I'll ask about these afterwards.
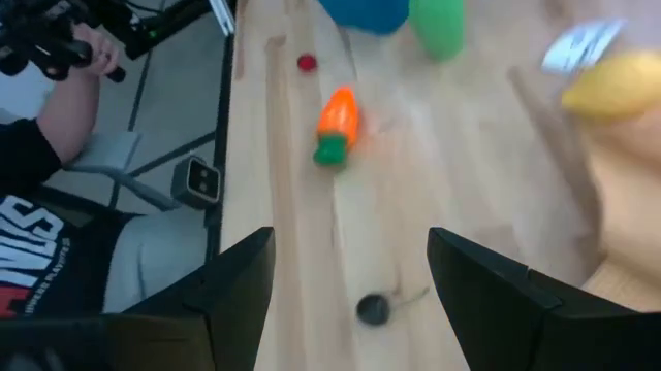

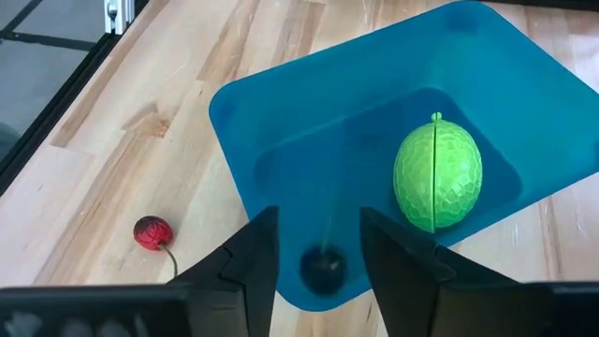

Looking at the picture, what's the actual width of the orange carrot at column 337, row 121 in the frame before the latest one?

It's about 0.042 m across.

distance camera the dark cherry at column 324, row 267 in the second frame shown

The dark cherry at column 324, row 267 in the second frame shown sits about 0.183 m away.

